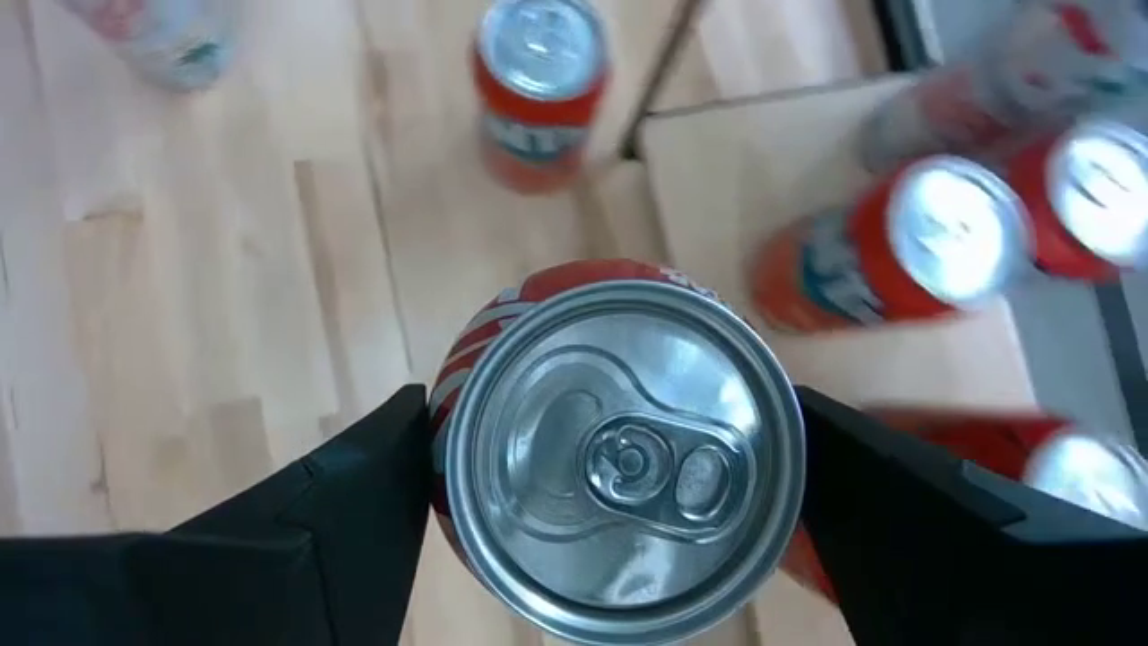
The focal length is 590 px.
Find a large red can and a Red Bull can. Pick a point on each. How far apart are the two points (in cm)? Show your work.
Large red can: at (540, 56), depth: about 25.4 cm
Red Bull can: at (1059, 63), depth: about 22.5 cm
Difference across the image: about 20.4 cm
Depth difference = 25.4 - 22.5 = 2.9 cm
Total distance = sqrt(difference across the image^2 + depth difference^2) = sqrt(20.4^2 + 2.9^2) = 20.6 cm
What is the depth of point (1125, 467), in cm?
21.3
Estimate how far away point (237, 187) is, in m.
0.35
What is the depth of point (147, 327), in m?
0.34
